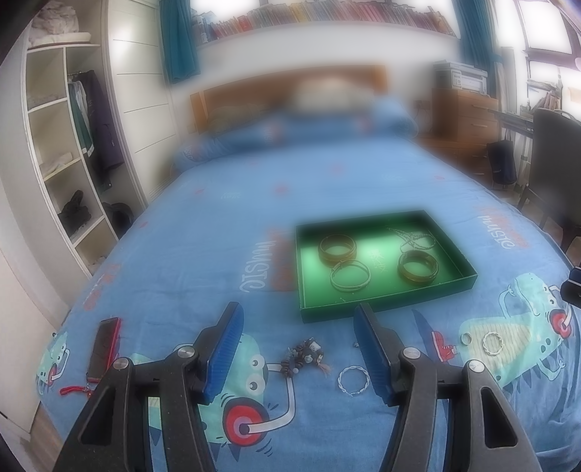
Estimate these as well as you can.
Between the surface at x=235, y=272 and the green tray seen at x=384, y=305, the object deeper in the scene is the surface at x=235, y=272.
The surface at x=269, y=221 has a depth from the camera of 59 centimeters.
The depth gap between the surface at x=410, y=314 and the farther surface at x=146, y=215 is 57 centimeters.
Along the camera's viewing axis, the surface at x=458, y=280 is 29 centimeters out.
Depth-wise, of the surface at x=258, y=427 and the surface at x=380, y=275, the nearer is the surface at x=258, y=427.
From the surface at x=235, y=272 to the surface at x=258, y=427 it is 29 centimeters.
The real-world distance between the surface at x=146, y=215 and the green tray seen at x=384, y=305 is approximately 96 centimeters.
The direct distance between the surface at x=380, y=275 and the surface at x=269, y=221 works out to 32 centimeters.
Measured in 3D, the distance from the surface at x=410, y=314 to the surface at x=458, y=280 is 10 centimeters.
